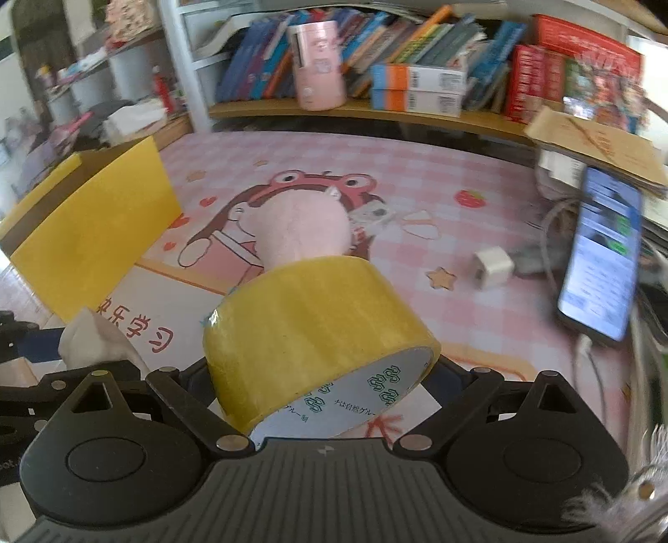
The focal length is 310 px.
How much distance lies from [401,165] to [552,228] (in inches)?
8.58

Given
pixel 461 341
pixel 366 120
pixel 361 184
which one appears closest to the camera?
pixel 461 341

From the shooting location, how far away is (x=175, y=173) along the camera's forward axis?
1.596 ft

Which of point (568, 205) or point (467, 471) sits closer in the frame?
point (467, 471)

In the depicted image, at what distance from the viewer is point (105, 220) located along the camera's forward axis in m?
0.276

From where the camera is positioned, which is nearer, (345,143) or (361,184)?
(361,184)

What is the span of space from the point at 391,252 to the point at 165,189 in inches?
11.19

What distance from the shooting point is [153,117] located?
0.485 metres

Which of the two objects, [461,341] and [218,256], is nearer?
[461,341]

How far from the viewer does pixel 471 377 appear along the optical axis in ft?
0.298

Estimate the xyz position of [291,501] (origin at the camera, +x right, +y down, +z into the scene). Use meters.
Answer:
(-0.005, 0.035, 0.040)

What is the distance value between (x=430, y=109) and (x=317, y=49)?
0.207 meters

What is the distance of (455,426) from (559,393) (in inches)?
1.60

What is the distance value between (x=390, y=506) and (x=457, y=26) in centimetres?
58.0

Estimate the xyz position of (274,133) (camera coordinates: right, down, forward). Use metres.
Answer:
(-0.094, -0.275, 0.540)

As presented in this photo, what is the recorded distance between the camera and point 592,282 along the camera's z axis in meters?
0.186

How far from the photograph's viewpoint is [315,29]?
1.250 feet

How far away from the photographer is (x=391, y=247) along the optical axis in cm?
29.2

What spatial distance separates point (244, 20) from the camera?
463 millimetres

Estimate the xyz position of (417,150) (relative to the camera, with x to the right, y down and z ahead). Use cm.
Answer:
(14.2, -19.6, 43.1)

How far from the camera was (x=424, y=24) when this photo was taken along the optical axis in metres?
0.361

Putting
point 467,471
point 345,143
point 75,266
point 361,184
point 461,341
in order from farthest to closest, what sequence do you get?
point 345,143 > point 361,184 > point 75,266 > point 461,341 > point 467,471

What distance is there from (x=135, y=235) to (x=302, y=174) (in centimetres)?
23.3
